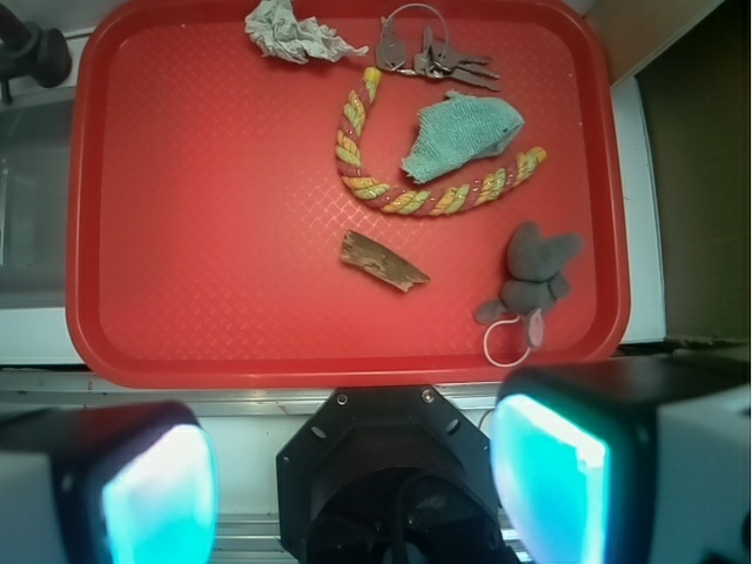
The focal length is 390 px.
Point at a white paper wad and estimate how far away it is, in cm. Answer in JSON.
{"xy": [289, 33], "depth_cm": 27.0}
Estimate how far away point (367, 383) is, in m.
0.280
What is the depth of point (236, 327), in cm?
28.6
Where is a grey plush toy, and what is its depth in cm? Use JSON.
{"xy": [532, 272], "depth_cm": 26.0}
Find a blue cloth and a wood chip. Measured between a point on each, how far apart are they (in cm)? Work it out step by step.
Blue cloth: pixel (460, 136), depth: about 26.7 cm
Wood chip: pixel (384, 261), depth: about 27.6 cm
Gap across the image: about 10.1 cm
Depth gap = 27.6 - 26.7 = 0.9 cm
Straight-line distance = sqrt(gap across the image^2 + depth gap^2) = sqrt(10.1^2 + 0.9^2) = 10.1 cm
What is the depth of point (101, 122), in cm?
28.6
